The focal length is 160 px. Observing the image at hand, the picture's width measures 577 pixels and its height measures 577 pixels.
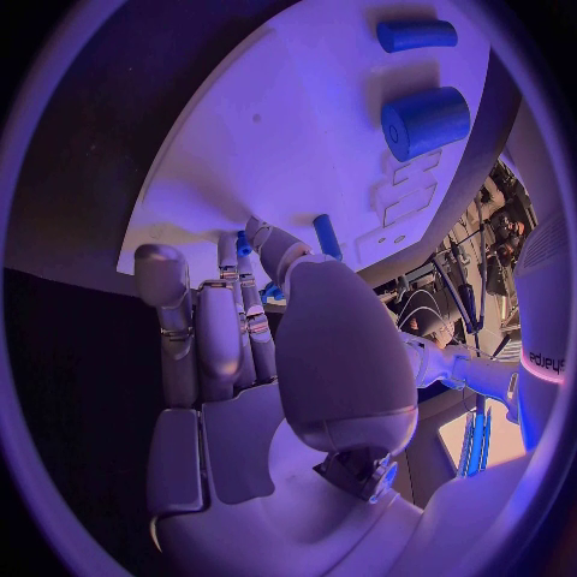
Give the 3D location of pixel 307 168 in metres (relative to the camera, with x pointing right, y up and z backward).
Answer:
(0.017, 0.072, -0.109)

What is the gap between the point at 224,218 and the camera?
0.422 ft

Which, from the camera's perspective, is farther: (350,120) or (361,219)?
(361,219)

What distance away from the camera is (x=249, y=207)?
0.127 metres

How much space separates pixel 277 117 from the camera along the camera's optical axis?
7.3cm

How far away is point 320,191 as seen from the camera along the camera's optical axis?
0.132m

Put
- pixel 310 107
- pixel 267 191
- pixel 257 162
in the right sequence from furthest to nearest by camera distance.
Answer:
pixel 267 191 > pixel 257 162 > pixel 310 107

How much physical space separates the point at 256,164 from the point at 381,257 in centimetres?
32.7

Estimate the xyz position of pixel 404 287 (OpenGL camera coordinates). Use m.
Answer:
(1.022, -0.002, -1.152)

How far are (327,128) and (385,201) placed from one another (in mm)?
94

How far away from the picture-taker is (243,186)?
4.30 inches

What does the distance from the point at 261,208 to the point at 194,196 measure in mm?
56

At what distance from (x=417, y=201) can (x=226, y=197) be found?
7.82 inches

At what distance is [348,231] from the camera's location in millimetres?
198

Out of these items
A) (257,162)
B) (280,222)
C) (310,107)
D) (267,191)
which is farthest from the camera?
(280,222)

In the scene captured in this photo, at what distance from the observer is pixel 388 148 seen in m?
0.097

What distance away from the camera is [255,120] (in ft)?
0.237

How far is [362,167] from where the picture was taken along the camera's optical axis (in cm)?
11.5

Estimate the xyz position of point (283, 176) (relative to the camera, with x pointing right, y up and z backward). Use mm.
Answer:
(-1, 67, -110)

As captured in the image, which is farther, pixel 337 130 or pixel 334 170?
pixel 334 170

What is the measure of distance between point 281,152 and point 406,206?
0.492 feet

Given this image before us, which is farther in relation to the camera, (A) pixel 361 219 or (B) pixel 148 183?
(A) pixel 361 219

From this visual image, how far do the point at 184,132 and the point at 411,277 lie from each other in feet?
5.145
